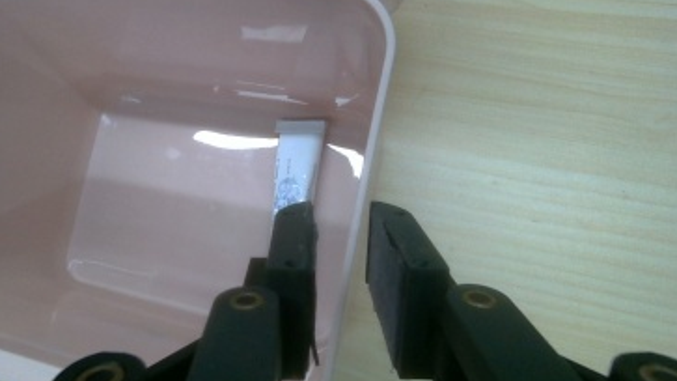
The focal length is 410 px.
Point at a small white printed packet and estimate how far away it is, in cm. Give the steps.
Location: (295, 170)
Edges: (275, 166), (317, 169)
Size in the image = sqrt((317 - 275)^2 + (169 - 166)^2) = 42 px
Actual size: about 2.7 cm
Depth = focal length * actual size / size in the image = 410 * 2.7 / 42 = 26.4 cm
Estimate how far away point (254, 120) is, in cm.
26.6
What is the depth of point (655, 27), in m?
0.23
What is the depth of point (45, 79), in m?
0.24
